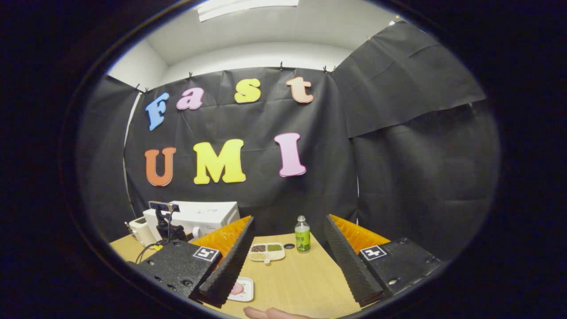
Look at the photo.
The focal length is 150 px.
> Can you tell how far the point at x=321, y=121 is from the camera, in inches? Roughly is fine.
35 inches.
> Quick one: depth of the point at x=202, y=235, in inches? Roughly is fine.
15 inches.
> depth of the point at x=299, y=148
(in inches) Roughly is fine.
33 inches.
> Please tell me the depth of the point at x=303, y=169 as seen from the camera. (in inches) Roughly is fine.
33 inches.
> How far is the point at x=175, y=127 from where the picture was taken, in inches? Roughly is fine.
30 inches.
> How far does the point at x=253, y=160 lie from the point of view of this shot, in inches? Roughly is fine.
32 inches.
> I'd like the distance from the camera to the point at x=200, y=147. (in inches) Roughly is fine.
31 inches.
> Report the point-to-point distance between the point at x=299, y=148 and the point at x=321, y=121. (in inches) Roughly is fine.
10 inches.
